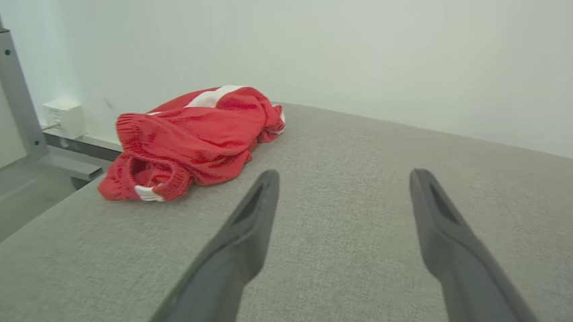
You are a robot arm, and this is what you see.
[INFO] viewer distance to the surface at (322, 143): 42 cm
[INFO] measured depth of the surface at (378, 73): 65 cm
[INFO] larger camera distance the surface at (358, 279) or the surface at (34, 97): the surface at (34, 97)
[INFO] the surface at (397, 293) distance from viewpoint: 22 cm
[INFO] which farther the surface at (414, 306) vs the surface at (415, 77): the surface at (415, 77)
